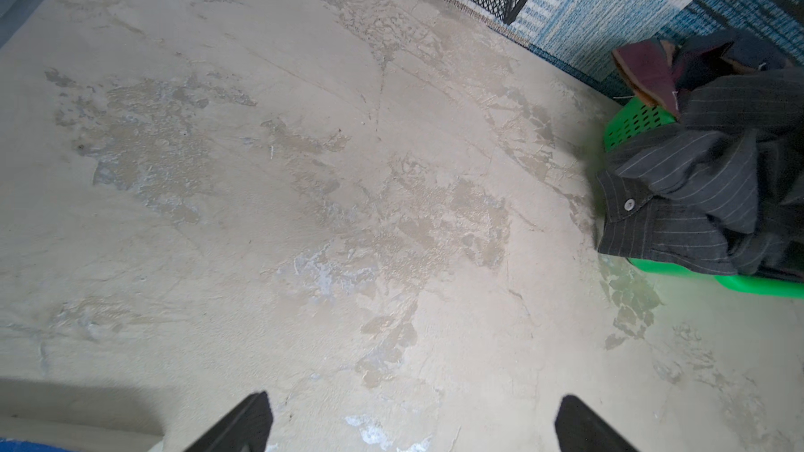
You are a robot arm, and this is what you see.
gripper to the cloth near (732,188) move?? left right up down fwd back
[inches] Round it.
right 11 in, up 0 in, forward 7 in
